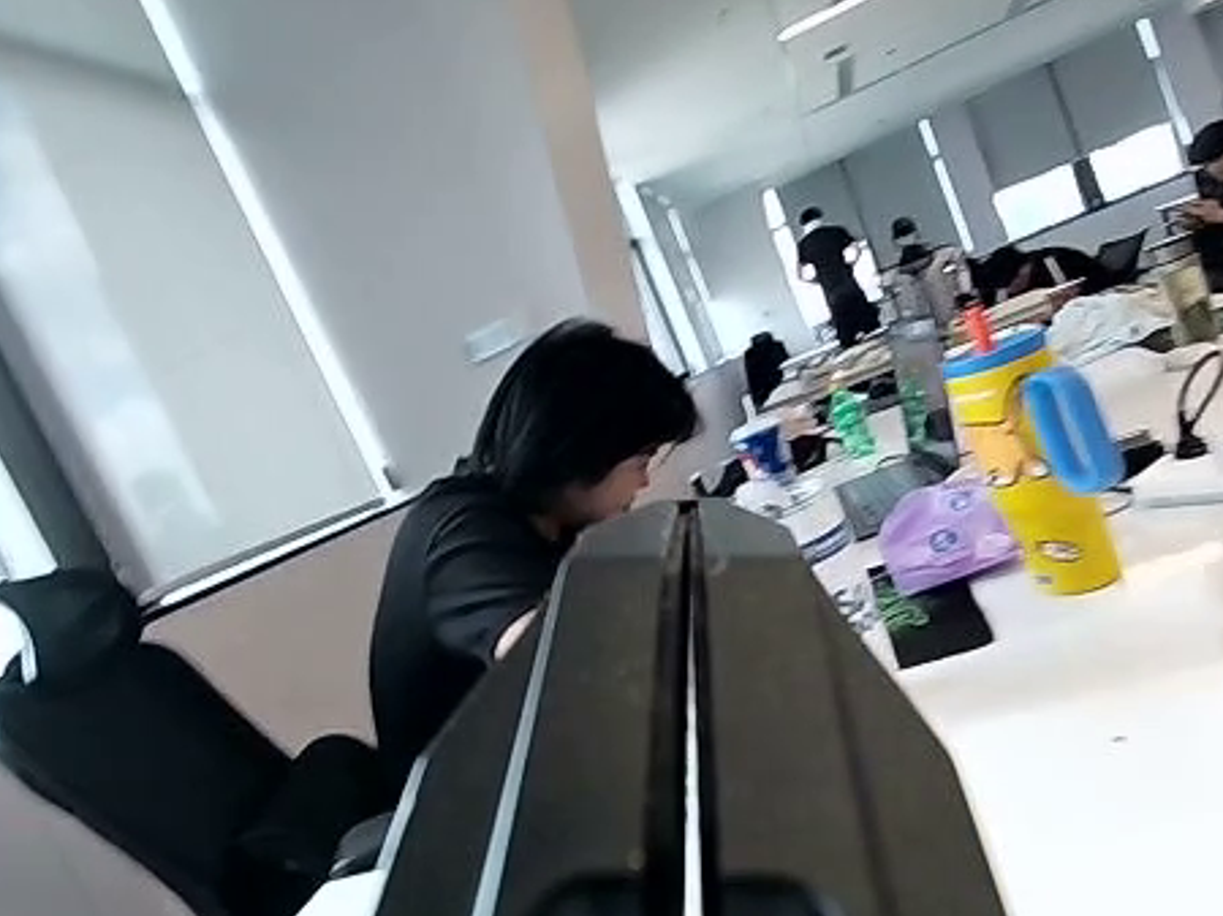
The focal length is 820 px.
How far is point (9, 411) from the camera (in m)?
1.725
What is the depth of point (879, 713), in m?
0.063
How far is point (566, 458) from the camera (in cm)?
98.0
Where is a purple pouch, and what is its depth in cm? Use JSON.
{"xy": [947, 534], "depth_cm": 75.5}
